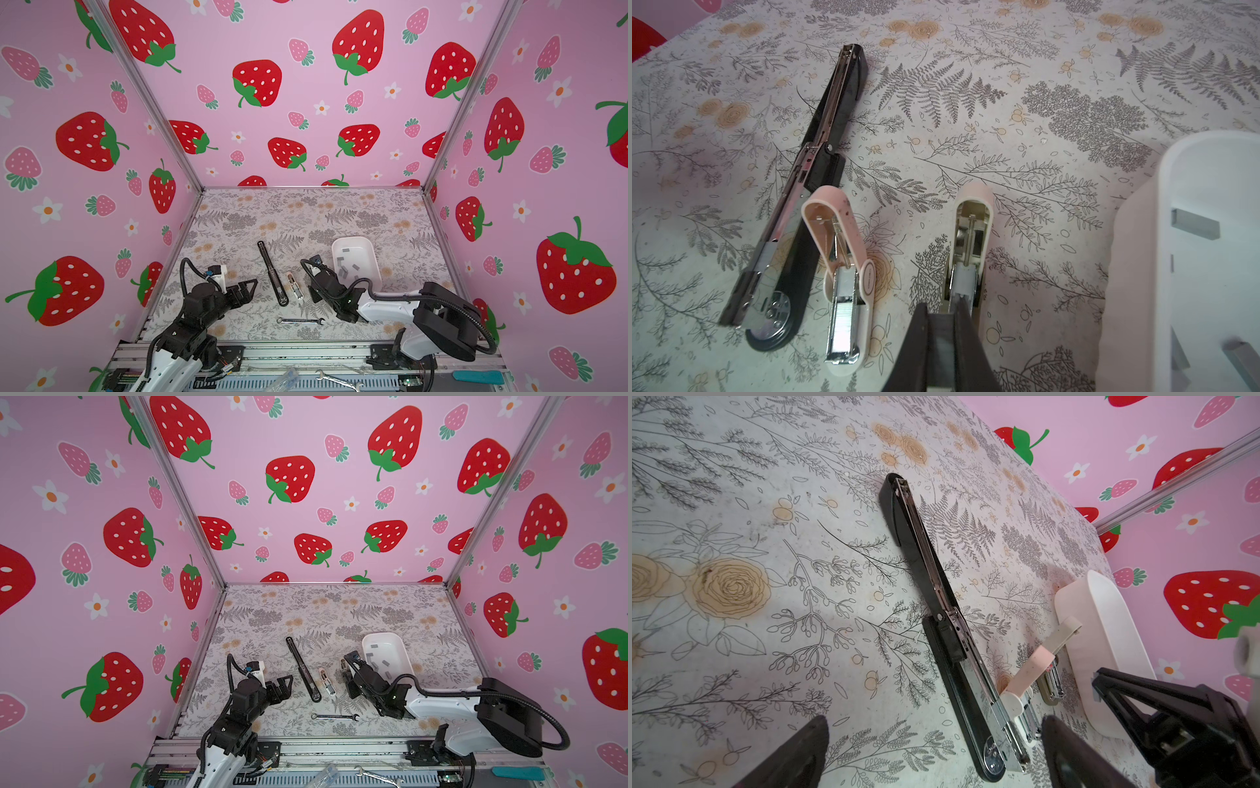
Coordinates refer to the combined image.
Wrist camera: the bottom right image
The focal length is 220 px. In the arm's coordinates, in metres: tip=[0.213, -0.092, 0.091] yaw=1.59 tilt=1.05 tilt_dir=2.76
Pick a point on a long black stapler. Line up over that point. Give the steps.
Long black stapler: pixel (942, 639)
Where the gripper would land: (866, 724)
Gap right in the picture ~ 0.057 m
Gap up in the picture ~ 0.065 m
Picture right, in the arm's axes = (cos(yaw), sin(yaw)) = (cos(1.59), sin(1.59)) = (-0.019, 1.000)
Picture up, in the arm's axes = (-sin(yaw), cos(yaw)) = (-1.000, -0.019)
Move = gap right * picture right + gap up * picture up = 0.057 * (-0.019, 1.000) + 0.065 * (-1.000, -0.019) = (-0.066, 0.056) m
Target = tip + move = (0.213, -0.092) + (-0.066, 0.056) = (0.147, -0.036) m
Distance to move = sqrt((-0.066)**2 + 0.056**2) = 0.087 m
Lined up before moving (within 0.02 m)? 0.087 >= 0.02, so no
